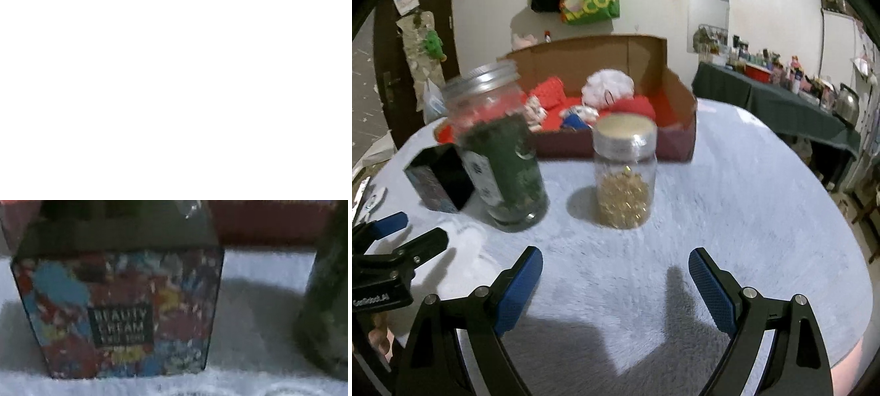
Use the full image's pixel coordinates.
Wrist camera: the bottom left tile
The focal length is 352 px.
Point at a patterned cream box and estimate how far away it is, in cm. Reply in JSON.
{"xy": [118, 304], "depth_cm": 11.7}
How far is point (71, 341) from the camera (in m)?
0.127
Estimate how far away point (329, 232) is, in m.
0.133
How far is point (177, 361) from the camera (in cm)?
14.3
